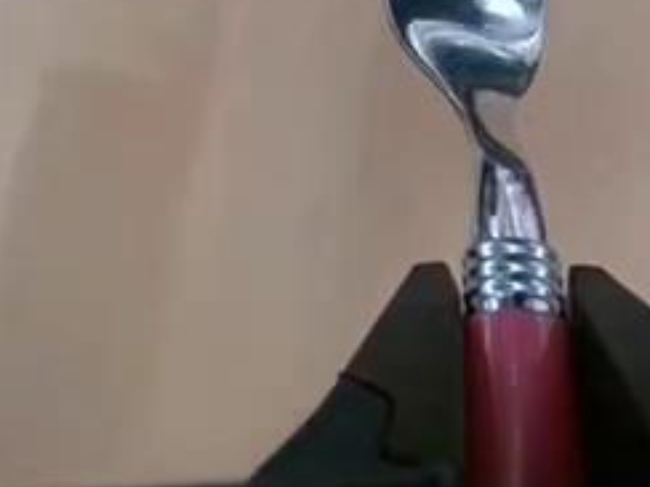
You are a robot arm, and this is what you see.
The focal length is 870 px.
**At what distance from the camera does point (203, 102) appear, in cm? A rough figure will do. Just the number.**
25

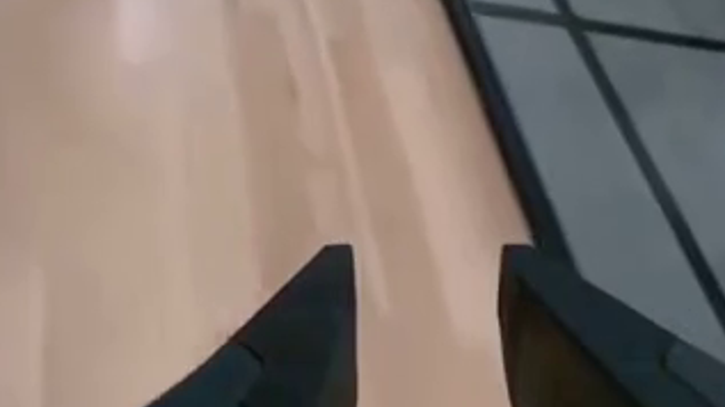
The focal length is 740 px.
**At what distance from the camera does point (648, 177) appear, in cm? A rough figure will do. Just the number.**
229

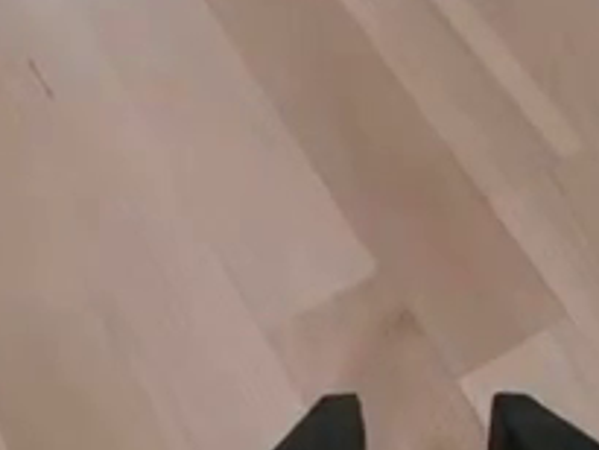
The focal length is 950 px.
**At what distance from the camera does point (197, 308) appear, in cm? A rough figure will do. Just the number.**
33

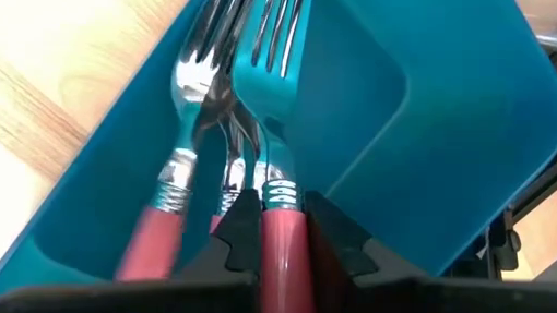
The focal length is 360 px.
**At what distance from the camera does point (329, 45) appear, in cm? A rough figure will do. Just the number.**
16

